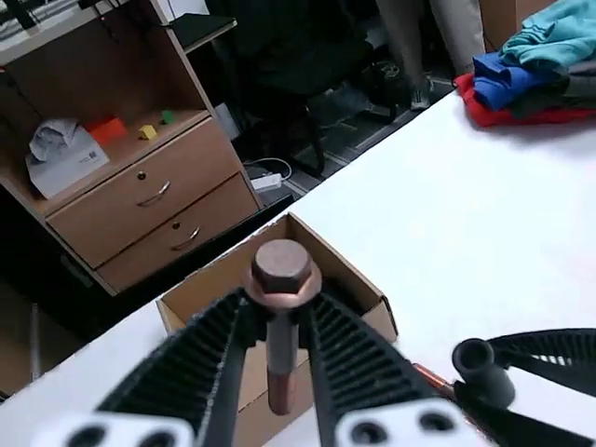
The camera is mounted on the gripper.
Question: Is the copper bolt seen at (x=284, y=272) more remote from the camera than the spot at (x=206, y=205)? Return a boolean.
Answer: False

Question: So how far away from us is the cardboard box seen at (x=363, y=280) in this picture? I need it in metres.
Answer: About 0.32 metres.

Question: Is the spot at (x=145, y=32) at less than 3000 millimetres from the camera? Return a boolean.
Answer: True

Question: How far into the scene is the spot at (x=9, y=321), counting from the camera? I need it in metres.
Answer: About 1.20 metres.

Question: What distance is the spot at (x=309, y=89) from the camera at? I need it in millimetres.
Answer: About 1640 millimetres.

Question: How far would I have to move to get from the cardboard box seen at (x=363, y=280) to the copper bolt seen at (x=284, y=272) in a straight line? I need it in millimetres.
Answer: About 215 millimetres.

